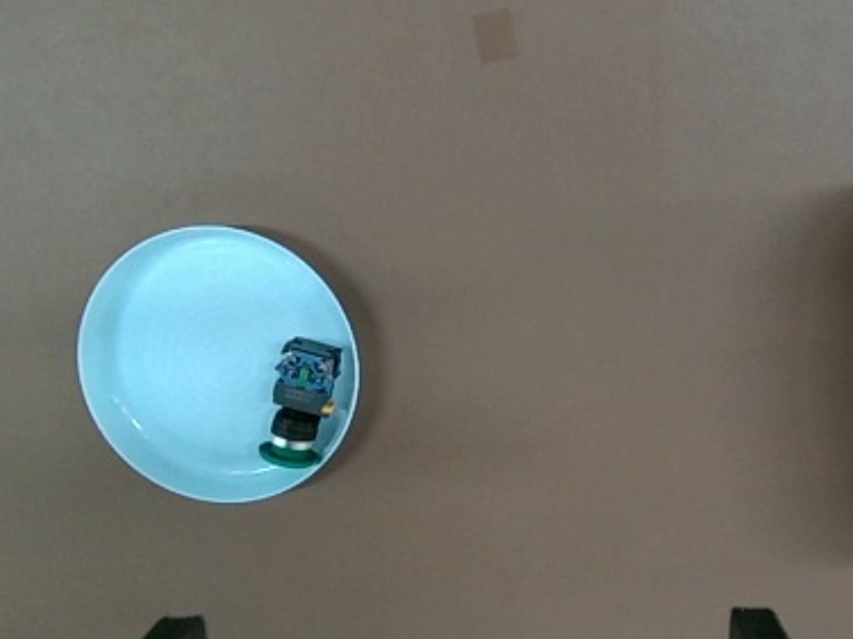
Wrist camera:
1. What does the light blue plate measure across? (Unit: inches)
7.3
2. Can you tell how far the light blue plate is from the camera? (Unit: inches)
22.9
